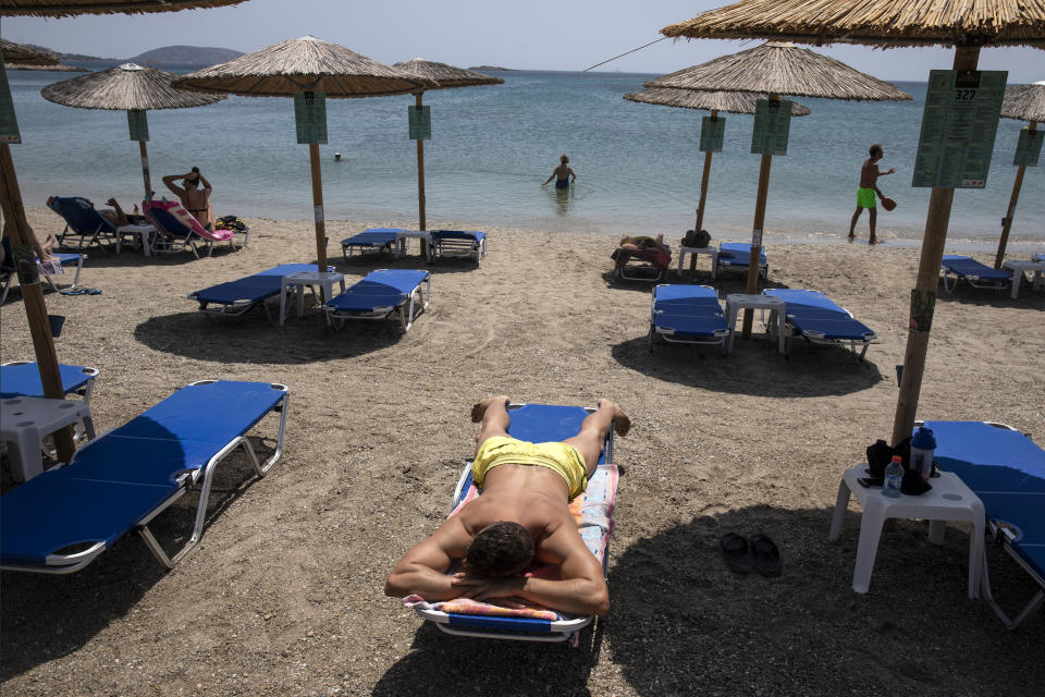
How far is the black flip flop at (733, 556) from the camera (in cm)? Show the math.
Edge pixels: (735, 532), (735, 573)
Real size ~ 19.9 cm
Apparent size = 573 - 532 = 41 px
Focal length ~ 690 px
Depth = focal length * real size / apparent size = 690 * 19.9 / 41 = 334.9 cm
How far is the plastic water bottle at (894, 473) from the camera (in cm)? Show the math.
Edge pixels: (896, 454), (890, 497)
Real size ~ 19.0 cm
Apparent size = sqrt((896 - 890)**2 + (497 - 454)**2) = 43 px
Depth = focal length * real size / apparent size = 690 * 19.0 / 43 = 304.9 cm
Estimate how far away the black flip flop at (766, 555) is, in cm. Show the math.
Edge pixels: (761, 533), (770, 577)
Real size ~ 22.0 cm
Apparent size = sqrt((770 - 761)**2 + (577 - 533)**2) = 45 px
Depth = focal length * real size / apparent size = 690 * 22.0 / 45 = 337.3 cm
